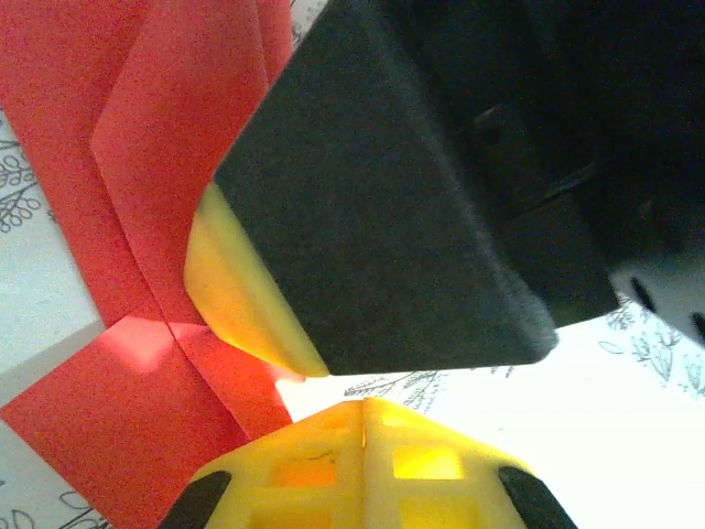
Estimate the camera's range to the surface at [192, 391]. (in cm) Round it.
=> 9
Based on this photo, what's the distance between the surface at [24, 474] and the surface at [9, 268]? (in cm) Round it.
=> 4
If I drew a straight line from the surface at [192, 391] to the surface at [505, 227], how long would it be? (in cm) Round it.
=> 7
